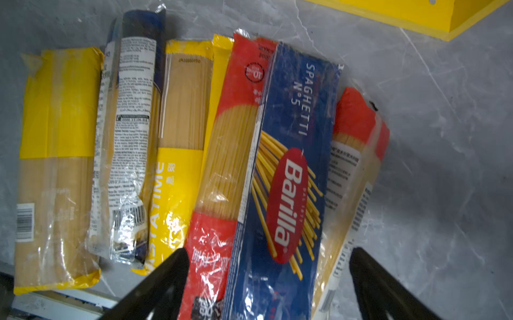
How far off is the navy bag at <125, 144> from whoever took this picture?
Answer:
I'd say 0.19 m.
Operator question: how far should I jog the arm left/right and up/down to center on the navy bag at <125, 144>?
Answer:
Jog 0.15 m to the left and 0.01 m up.
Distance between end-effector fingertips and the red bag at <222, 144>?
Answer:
Distance is 0.12 m.
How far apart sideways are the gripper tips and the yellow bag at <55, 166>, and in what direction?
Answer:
Around 0.24 m to the left.
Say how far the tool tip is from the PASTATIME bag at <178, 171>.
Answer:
Something like 0.15 m.
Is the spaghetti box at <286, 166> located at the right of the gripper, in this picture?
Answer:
Yes
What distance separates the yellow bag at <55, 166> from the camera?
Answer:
Around 0.20 m.
